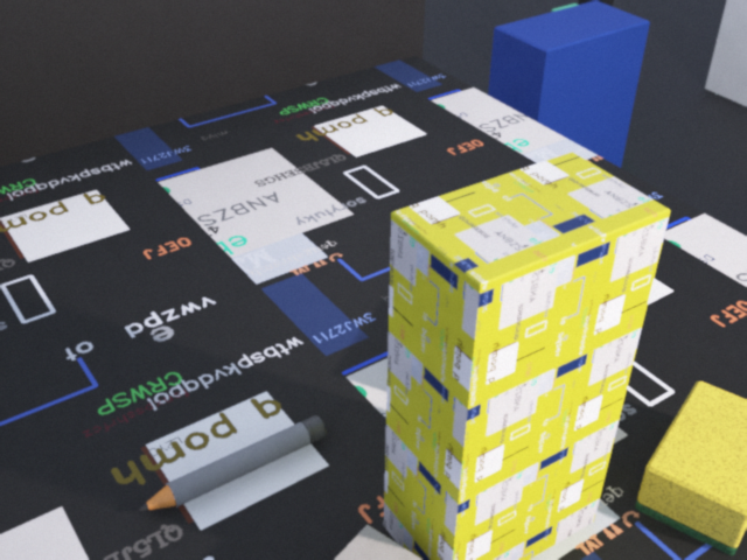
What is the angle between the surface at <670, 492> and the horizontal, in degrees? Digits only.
90
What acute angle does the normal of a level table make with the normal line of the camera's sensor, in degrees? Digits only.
53
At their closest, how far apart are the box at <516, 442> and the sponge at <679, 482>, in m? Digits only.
0.030
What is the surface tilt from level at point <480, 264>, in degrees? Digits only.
0
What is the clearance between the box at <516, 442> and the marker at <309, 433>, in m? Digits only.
0.079
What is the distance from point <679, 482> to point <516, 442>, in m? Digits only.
0.141
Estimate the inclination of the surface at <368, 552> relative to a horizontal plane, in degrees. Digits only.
0
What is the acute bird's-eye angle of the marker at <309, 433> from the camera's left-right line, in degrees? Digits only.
34
